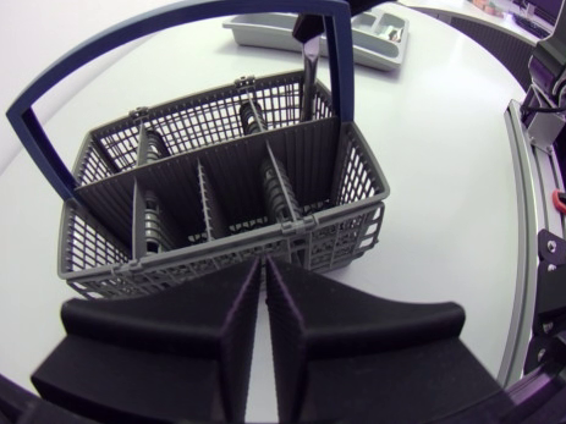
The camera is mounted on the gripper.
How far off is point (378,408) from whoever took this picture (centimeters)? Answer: The camera is 3.0cm from point (378,408).
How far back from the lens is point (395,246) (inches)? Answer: Point (395,246) sits about 10.3in away.
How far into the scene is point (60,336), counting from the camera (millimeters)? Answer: It's 214mm away.
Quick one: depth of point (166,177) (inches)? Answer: Estimated at 7.5in.
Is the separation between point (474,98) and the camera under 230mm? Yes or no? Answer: no
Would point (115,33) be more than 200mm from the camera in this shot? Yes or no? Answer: no
